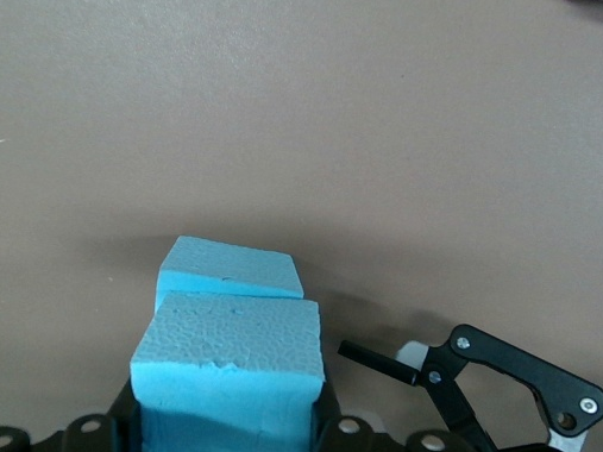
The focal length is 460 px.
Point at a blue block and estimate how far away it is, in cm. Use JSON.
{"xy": [226, 368], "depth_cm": 12.5}
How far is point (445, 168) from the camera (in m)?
0.239
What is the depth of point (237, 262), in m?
0.209
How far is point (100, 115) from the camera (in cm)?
22.6
